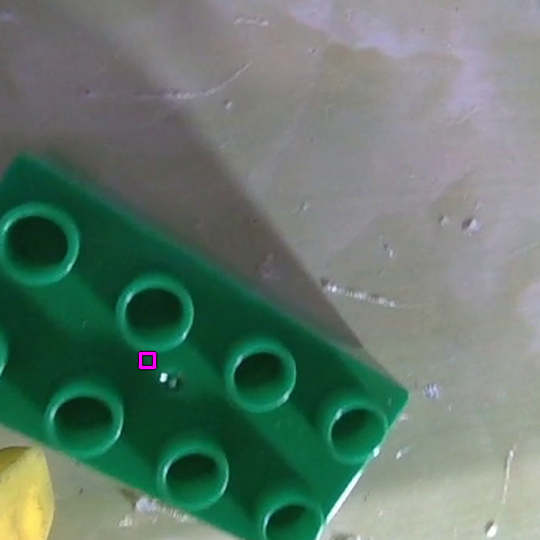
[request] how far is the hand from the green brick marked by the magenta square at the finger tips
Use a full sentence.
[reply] From the fingertips, the distance to the green brick marked by the magenta square comes to 2.8 cm.
